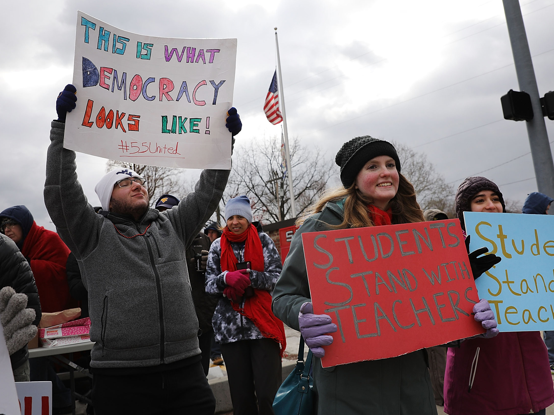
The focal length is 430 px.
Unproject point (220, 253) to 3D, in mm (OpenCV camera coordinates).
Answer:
(-523, 433, 4014)

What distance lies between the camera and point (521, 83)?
567 cm

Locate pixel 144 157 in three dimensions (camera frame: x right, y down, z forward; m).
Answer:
(-0.78, -0.29, 2.54)

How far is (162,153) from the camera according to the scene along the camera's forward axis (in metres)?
2.59

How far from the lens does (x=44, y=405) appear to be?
170 centimetres

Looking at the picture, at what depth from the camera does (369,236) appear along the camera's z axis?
178 centimetres

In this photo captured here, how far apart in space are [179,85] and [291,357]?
3.97 m

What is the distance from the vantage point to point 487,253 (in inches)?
83.2

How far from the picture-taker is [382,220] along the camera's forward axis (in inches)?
78.3

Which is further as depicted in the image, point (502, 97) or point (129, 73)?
point (502, 97)

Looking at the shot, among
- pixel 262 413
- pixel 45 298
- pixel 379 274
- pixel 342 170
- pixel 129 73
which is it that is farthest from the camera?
pixel 45 298

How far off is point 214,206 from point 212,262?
144 centimetres

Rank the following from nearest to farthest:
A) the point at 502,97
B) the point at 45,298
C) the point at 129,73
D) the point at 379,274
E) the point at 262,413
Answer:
the point at 379,274, the point at 129,73, the point at 262,413, the point at 45,298, the point at 502,97

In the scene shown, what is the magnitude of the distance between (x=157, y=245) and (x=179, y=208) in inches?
14.0

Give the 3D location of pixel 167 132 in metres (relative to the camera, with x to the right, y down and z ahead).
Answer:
(-0.66, -0.45, 2.62)

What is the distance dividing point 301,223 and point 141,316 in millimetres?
960

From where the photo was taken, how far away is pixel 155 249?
2.42 m

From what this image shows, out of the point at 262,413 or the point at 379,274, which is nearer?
the point at 379,274

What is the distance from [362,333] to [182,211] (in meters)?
1.48

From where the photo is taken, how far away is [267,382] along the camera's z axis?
11.3 ft

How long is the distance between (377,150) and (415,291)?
0.67m

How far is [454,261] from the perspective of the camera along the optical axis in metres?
1.88

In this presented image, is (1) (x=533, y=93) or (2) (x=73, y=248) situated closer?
(2) (x=73, y=248)
